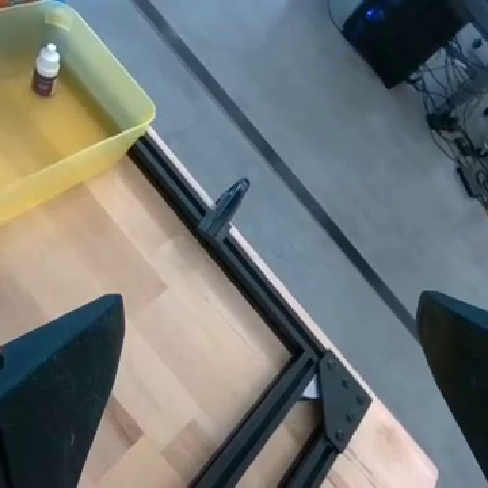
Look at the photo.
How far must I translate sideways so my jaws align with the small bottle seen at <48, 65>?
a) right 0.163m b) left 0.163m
b) left 0.163m
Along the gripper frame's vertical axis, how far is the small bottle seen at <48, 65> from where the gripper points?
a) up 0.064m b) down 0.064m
a) up 0.064m
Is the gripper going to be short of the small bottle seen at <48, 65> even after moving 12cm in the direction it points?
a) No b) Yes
b) Yes
